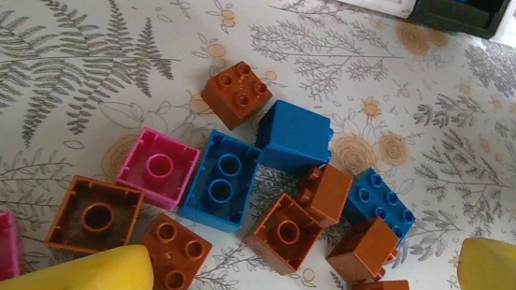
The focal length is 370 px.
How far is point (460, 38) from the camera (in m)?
0.42
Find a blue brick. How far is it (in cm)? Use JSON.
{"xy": [216, 201], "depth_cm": 19.3}
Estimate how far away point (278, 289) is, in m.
0.21
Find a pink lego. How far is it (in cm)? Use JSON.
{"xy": [158, 167], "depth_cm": 19.2}
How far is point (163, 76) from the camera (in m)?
0.23
